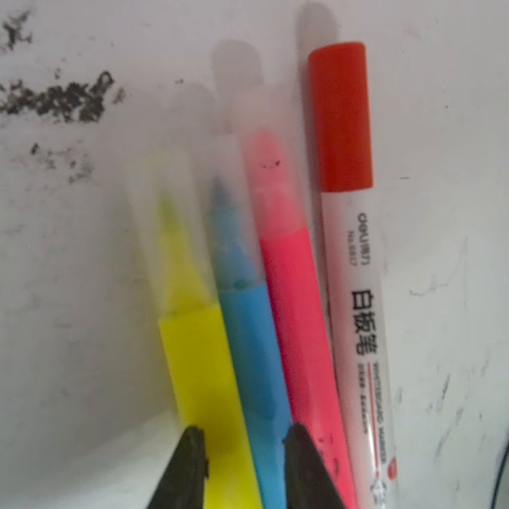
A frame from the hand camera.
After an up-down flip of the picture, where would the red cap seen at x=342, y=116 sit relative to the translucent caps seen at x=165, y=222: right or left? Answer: right
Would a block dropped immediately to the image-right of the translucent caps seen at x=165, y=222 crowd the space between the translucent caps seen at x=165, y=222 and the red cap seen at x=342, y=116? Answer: yes
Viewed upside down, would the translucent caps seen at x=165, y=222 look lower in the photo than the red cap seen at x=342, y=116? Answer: no
